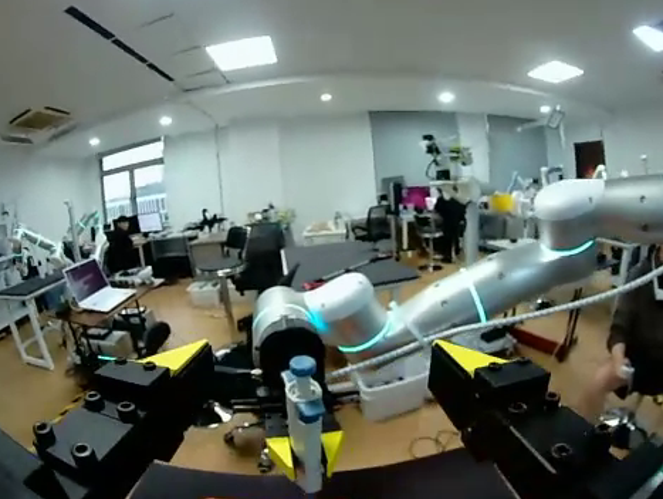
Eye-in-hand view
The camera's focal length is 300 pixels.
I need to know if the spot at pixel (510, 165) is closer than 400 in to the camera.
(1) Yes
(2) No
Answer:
(1) Yes
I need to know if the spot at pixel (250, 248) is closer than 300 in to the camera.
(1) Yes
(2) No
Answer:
(1) Yes
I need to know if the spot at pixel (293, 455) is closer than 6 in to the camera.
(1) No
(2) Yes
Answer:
(1) No
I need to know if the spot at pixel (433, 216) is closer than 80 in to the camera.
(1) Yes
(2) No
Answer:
(2) No
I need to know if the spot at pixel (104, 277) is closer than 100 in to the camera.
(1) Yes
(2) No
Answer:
(1) Yes
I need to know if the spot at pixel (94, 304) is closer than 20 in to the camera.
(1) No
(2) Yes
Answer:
(1) No
